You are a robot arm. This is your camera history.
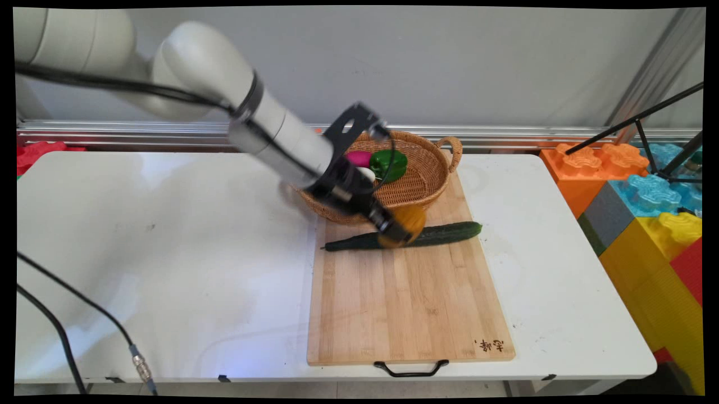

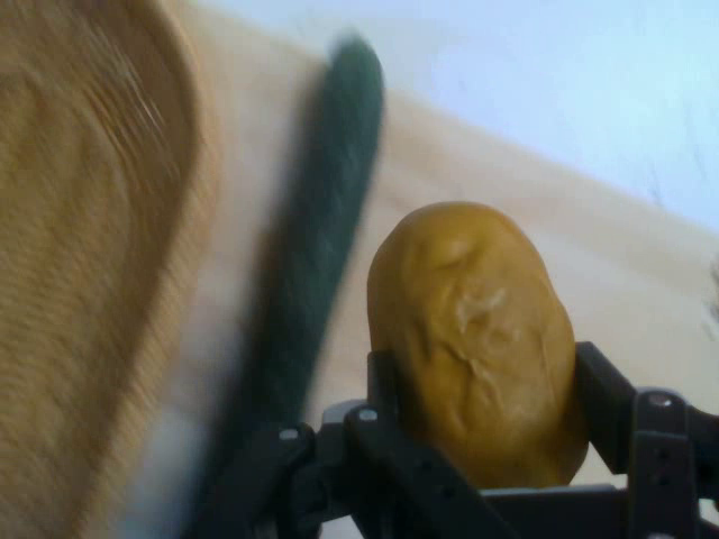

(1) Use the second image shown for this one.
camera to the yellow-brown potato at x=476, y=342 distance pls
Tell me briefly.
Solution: Close to 15.3 cm.
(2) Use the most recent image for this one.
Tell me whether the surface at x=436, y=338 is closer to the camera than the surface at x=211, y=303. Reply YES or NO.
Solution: YES
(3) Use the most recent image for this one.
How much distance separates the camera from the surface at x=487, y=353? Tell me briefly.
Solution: The camera is 15.2 cm from the surface at x=487, y=353.
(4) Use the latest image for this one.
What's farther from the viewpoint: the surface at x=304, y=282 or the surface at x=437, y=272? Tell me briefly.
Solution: Looks like the surface at x=304, y=282.
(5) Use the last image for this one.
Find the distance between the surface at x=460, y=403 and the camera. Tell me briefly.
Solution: Around 15.0 cm.
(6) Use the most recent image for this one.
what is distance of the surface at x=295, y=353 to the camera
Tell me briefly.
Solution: Around 30.9 cm.
